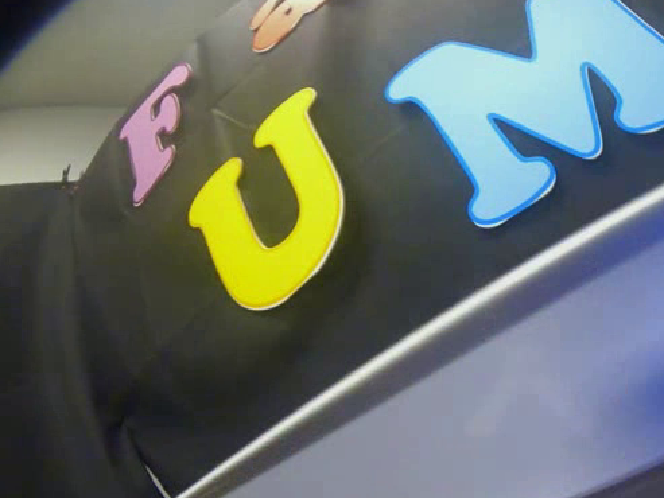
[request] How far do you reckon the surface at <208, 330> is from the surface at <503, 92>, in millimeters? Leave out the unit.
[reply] 562
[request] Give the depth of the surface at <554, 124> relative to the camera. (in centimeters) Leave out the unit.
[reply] 42.7
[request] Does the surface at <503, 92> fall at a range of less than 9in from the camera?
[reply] Nope.
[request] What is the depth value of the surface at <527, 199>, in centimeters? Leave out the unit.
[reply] 43.5
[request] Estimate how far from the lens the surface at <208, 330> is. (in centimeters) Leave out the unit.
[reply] 69.3
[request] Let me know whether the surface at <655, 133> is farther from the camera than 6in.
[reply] Yep.
